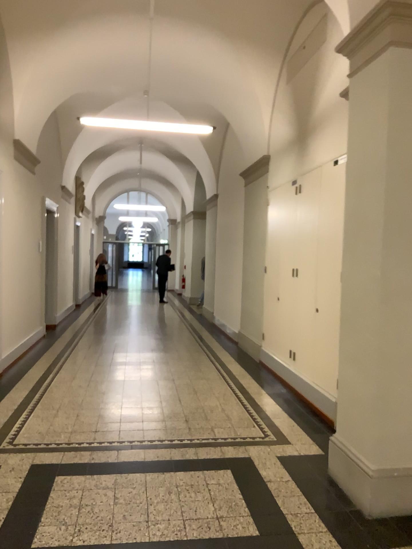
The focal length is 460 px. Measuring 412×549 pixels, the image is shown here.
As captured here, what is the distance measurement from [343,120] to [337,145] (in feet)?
0.80

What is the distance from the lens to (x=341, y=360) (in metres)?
3.19

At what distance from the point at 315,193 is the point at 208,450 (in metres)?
2.83

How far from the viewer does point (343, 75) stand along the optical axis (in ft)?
15.0

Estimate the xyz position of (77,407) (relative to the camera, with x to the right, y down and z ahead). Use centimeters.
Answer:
(-125, 130, 445)

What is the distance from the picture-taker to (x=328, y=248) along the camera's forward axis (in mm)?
4695

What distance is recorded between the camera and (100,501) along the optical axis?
2.80 metres

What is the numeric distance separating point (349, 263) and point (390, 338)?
0.65 metres

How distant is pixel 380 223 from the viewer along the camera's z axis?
275 centimetres

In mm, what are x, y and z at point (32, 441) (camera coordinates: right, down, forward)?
(-1377, 1332, 3639)

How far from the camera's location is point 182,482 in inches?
121

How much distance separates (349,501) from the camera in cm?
288

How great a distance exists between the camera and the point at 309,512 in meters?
2.73

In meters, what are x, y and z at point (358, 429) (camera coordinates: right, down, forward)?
(0.98, 1.01, 2.99)

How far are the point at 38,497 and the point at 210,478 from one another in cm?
110

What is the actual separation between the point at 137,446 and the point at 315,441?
4.83ft

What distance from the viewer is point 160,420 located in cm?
421
